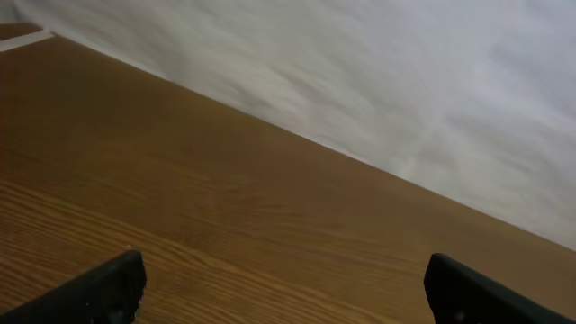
Prompt: how far between the spot at (166, 60) and the spot at (505, 278)
Give it in meters. No need to be exact. Reply in plain English.
Response: Roughly 0.74 m.

Prompt: What depth would a depth sensor at the camera report for the spot at (74, 135) in meters? No need to be exact. Reply in plain English.
Response: 0.37 m, roughly.

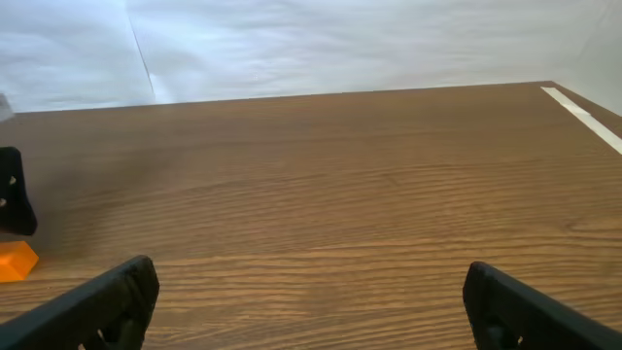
Prompt: how far between the spot at (186, 107) and the spot at (566, 31)
Give it in meters. No need to be exact. Reply in plain English.
Response: Roughly 0.73 m.

Prompt: What depth would a depth sensor at the camera report for the spot at (186, 107) in meters? No need to be exact. Reply in plain English.
Response: 0.59 m, roughly.

